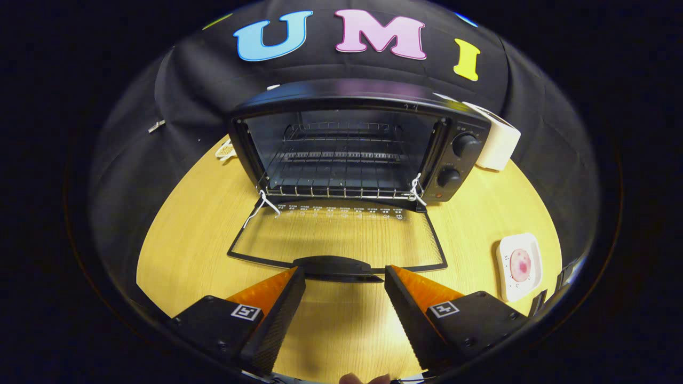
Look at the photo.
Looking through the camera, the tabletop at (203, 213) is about 0.292 m away.
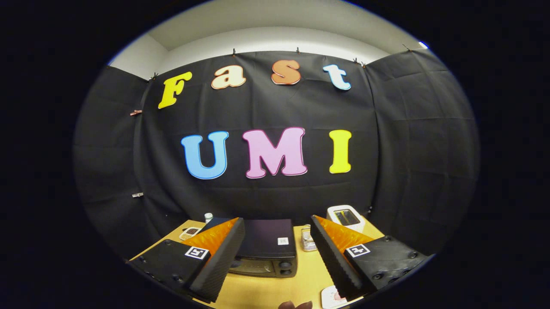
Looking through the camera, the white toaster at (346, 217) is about 0.501 m away.
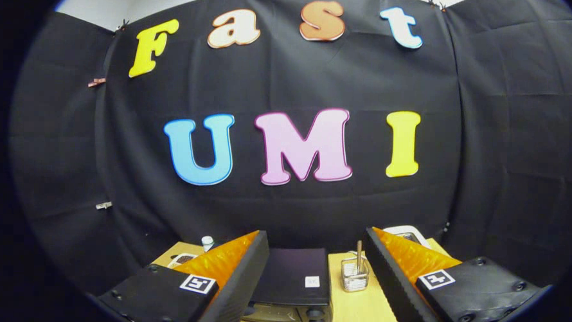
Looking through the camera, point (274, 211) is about 0.864 m away.
